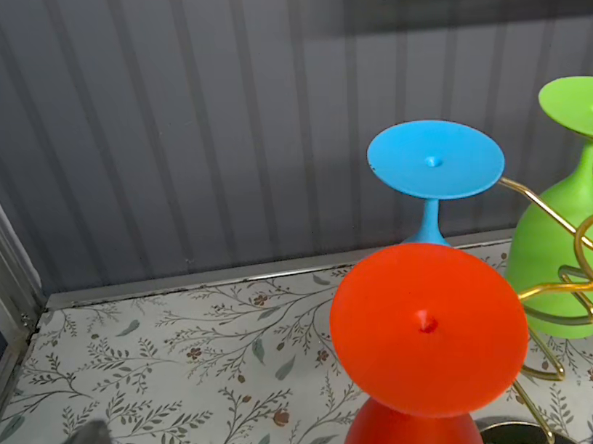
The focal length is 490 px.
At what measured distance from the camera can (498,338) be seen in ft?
0.59

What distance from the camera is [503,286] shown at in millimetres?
195

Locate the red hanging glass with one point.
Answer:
(428, 327)

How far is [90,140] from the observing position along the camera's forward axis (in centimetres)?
56.8

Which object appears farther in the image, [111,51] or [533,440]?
[111,51]

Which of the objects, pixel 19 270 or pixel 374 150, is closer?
pixel 374 150

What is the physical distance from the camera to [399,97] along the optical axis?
1.800 feet

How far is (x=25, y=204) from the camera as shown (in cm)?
61.7

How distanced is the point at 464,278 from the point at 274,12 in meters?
0.37

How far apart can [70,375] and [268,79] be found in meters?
0.37

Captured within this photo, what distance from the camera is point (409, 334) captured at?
0.19m

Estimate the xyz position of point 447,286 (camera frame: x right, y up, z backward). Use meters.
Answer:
(0.064, -0.025, -0.201)

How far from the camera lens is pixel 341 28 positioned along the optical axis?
0.50 metres

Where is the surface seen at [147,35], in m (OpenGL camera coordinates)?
(-0.147, 0.177, -0.497)

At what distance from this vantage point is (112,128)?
559mm

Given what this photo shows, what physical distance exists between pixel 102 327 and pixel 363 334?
0.51 m

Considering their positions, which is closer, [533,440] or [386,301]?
[386,301]

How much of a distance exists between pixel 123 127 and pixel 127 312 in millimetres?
213
